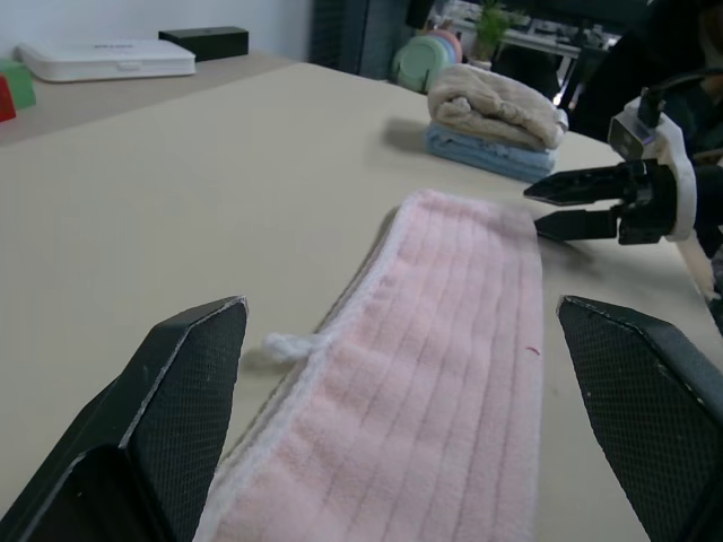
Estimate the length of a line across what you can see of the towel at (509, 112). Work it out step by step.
Actual span: about 15.7 cm
Endpoints: (432, 87), (565, 131)
Span in pixels = sqrt((565 - 432)^2 + (131 - 87)^2) = 140 px
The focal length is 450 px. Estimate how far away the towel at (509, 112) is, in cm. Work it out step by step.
Depth = focal length * actual span / span in pixels = 450 * 15.7 / 140 = 50.5 cm
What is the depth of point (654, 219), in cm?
32.4
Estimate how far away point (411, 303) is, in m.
0.28
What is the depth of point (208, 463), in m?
0.08
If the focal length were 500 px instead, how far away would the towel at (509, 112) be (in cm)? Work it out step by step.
Depth = focal length * actual span / span in pixels = 500 * 15.7 / 140 = 56.1 cm
